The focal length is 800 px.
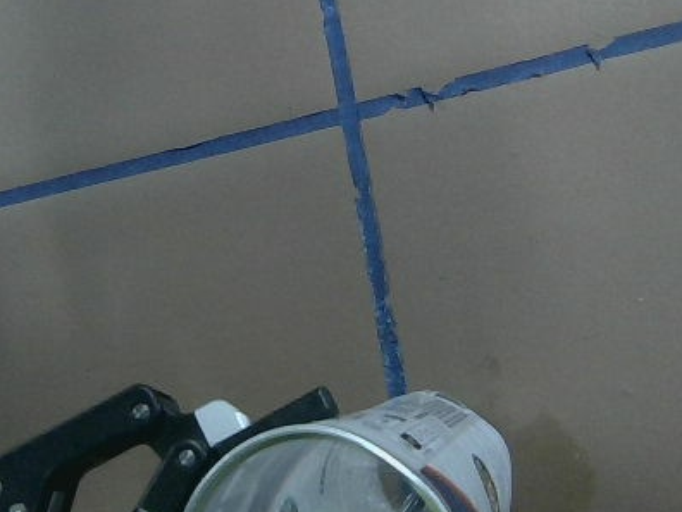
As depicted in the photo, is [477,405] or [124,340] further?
[124,340]

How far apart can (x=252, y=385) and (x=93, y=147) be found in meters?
0.174

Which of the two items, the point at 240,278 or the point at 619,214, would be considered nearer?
the point at 619,214

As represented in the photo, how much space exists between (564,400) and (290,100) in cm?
21.1

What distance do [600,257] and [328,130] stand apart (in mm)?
154

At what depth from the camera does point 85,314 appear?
0.463 metres

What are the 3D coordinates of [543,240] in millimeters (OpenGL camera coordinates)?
(100, 8, -404)

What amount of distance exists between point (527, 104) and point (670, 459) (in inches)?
7.11

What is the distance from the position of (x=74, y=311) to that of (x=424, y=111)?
23.3 cm

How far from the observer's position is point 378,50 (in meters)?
0.433

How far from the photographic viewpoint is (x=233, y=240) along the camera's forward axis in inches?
17.48

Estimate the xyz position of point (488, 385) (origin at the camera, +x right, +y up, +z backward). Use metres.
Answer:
(0.072, -0.063, -0.404)

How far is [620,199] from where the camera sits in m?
0.396

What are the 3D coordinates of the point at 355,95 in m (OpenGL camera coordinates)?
(0.008, 0.088, -0.434)

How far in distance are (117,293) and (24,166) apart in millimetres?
106

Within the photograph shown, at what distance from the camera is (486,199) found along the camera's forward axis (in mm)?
412

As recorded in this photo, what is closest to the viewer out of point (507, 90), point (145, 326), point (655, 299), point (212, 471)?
point (212, 471)

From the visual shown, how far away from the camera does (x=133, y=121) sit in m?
0.467

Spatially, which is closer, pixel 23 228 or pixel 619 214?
pixel 619 214

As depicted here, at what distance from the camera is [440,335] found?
0.412 metres

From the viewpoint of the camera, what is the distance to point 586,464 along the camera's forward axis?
39.0cm

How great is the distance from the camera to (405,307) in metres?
0.417

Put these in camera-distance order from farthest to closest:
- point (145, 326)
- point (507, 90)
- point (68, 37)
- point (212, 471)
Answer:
point (68, 37)
point (145, 326)
point (507, 90)
point (212, 471)
